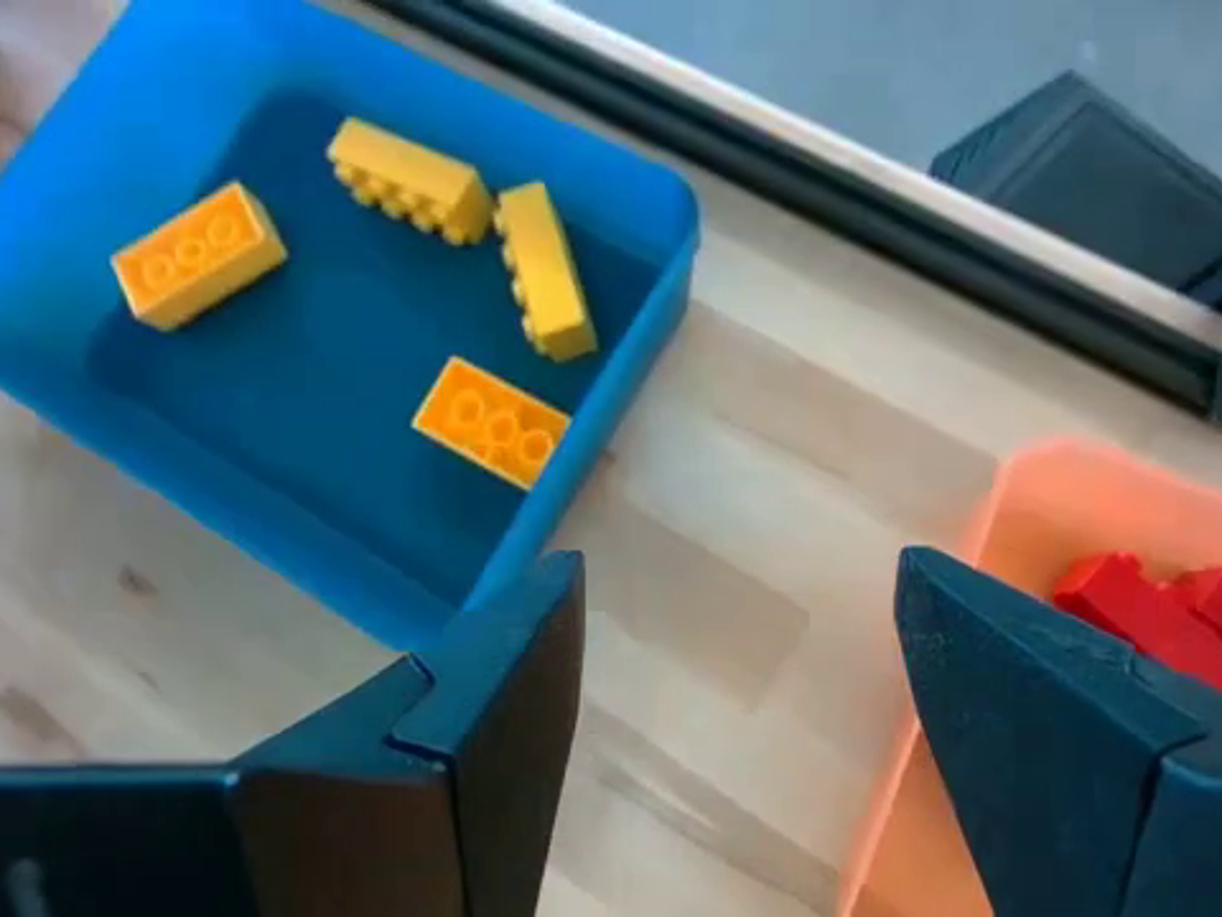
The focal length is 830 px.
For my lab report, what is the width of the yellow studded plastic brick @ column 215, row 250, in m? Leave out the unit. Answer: 0.039
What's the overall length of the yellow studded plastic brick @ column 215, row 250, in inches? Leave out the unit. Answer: 2.7
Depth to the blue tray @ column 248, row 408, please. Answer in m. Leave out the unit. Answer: 0.359
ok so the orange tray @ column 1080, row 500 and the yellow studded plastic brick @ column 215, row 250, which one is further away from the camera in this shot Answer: yellow studded plastic brick
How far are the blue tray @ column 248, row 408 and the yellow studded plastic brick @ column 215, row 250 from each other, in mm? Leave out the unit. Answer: 69
